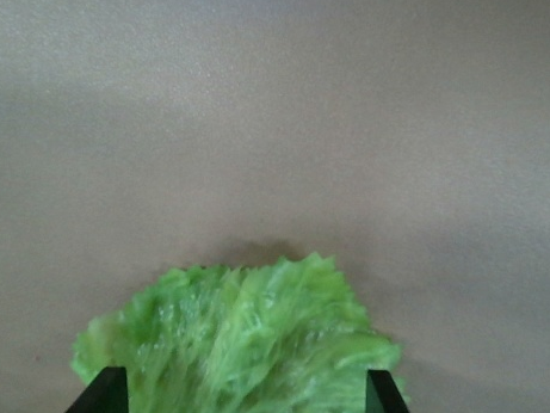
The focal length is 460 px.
Q1. Can the camera see the table right now?
A1. yes

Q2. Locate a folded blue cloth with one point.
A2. not visible

